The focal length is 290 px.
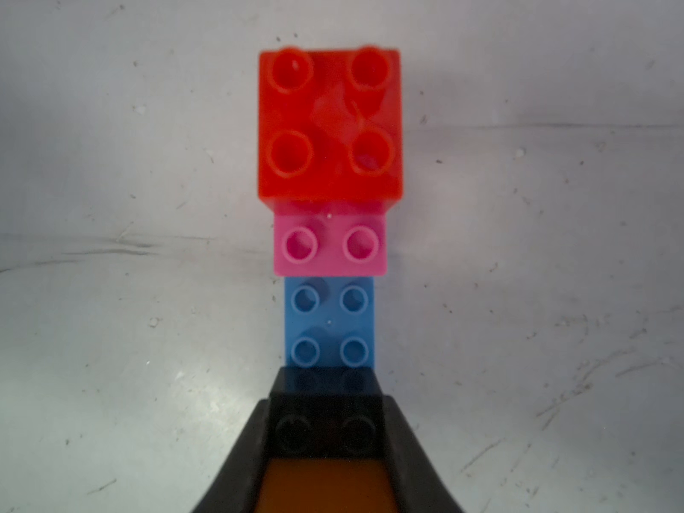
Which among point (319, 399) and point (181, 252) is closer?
point (319, 399)

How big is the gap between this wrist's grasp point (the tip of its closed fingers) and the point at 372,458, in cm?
2.3

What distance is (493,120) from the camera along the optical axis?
11.2 centimetres

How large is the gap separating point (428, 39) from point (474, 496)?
0.163 meters

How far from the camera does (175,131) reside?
103 millimetres

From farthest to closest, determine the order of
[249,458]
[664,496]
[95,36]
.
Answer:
[664,496] → [95,36] → [249,458]

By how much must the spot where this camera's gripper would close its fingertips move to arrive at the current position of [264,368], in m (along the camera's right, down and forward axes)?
(-0.023, -0.009, 0.013)

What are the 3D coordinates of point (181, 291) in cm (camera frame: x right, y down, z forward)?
(-6.1, 1.2, 10.5)

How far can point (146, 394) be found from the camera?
105 millimetres

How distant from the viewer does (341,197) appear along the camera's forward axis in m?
0.072

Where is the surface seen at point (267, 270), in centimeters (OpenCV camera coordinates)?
(-2.8, 0.5, 10.7)

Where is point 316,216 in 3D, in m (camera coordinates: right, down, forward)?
(-0.008, -0.012, 0.088)

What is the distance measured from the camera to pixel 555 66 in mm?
113

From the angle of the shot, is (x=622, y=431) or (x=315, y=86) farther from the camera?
(x=622, y=431)

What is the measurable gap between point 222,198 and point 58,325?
7.7 centimetres

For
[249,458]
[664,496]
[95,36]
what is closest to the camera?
[249,458]

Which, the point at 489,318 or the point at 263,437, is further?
the point at 489,318

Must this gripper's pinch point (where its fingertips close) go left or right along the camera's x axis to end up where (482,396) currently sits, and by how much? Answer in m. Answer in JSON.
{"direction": "right", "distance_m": 0.059}

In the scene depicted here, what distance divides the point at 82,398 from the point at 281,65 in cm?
13.1

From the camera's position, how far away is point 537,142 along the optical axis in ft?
0.372

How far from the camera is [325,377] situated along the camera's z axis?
90 millimetres

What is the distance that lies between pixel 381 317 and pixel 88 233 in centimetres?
11.4

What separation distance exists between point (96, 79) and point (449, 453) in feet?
0.616

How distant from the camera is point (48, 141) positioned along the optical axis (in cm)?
10.0

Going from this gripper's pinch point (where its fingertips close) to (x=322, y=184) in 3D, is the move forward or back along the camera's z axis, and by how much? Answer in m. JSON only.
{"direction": "back", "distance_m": 0.024}

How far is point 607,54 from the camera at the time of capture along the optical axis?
114mm
